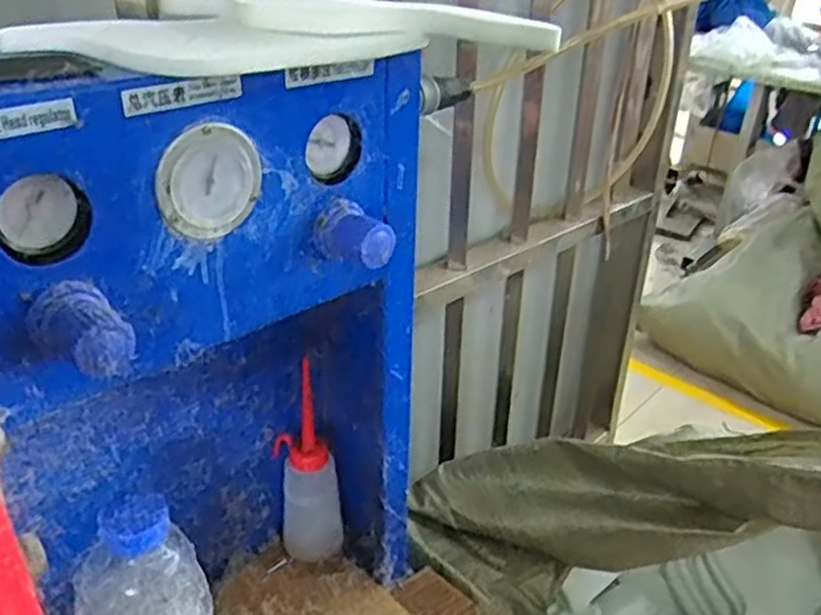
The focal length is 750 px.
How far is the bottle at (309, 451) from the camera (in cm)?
63.1
